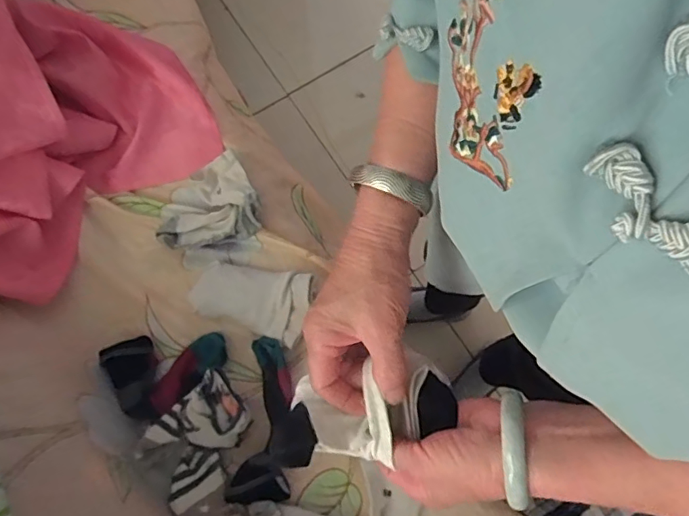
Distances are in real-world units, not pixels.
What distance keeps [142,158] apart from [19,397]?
0.349 m

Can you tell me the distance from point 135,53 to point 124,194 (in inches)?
8.47

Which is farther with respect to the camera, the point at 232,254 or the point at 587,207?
the point at 232,254

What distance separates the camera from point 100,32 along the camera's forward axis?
75.4 cm

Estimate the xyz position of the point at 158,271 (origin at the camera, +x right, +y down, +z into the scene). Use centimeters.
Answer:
(-25.8, 1.8, 72.0)

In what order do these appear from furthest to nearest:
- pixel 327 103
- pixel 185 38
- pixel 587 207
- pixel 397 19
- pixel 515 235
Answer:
pixel 327 103
pixel 185 38
pixel 397 19
pixel 515 235
pixel 587 207

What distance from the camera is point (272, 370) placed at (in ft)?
2.197

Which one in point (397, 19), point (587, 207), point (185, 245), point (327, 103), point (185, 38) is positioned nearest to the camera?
point (587, 207)

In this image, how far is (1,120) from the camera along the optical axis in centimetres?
60.3

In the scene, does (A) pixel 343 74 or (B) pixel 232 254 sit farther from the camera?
(A) pixel 343 74

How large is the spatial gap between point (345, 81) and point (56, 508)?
117.1 centimetres

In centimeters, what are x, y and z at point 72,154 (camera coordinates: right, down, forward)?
(-37.1, -14.2, 70.6)

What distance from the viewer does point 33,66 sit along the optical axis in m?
0.622

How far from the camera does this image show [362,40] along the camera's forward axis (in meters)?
1.557

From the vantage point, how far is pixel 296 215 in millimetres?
764

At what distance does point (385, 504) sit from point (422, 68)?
0.504 meters

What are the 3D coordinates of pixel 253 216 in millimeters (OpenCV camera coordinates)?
(-122, -56, 698)

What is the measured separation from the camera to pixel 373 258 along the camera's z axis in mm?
346

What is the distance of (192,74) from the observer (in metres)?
0.807

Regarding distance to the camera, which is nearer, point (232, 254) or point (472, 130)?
point (472, 130)

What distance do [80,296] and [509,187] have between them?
0.624m

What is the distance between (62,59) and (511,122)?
2.433 ft

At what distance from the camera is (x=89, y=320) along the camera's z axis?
0.676 meters
